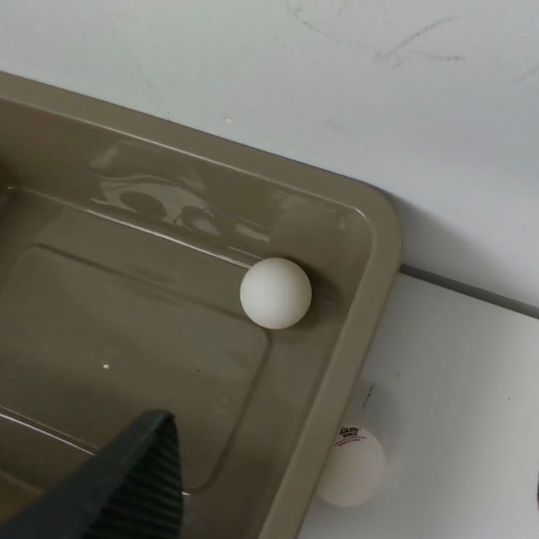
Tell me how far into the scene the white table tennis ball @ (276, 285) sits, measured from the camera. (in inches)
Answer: 14.6
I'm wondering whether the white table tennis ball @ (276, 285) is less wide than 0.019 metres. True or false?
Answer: false
